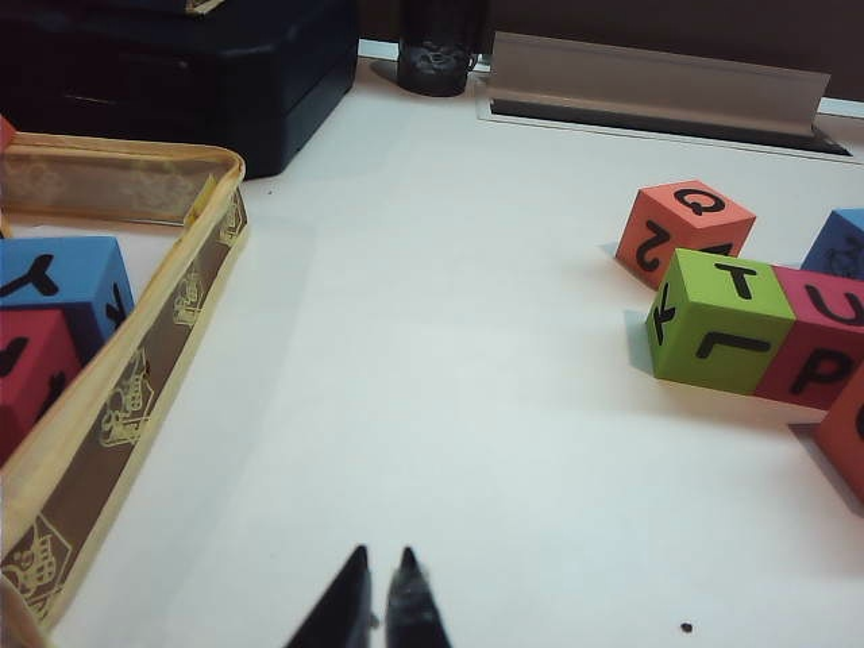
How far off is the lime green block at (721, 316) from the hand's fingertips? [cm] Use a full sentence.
Measured from the fingertips, the lime green block at (721, 316) is 24.5 cm away.
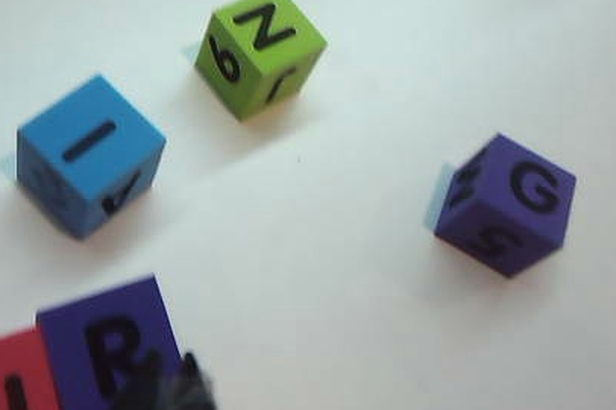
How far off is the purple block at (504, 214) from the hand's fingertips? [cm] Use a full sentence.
Measured from the fingertips, the purple block at (504, 214) is 31.1 cm away.
